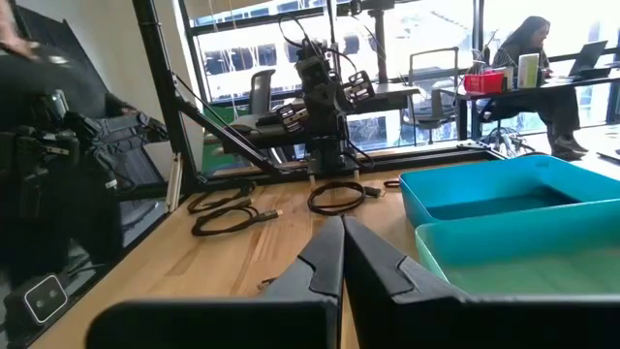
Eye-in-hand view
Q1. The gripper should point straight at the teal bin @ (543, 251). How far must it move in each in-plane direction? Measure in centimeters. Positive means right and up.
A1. [26.5, -16.4]

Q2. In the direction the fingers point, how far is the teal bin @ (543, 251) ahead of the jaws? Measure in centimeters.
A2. 22.5

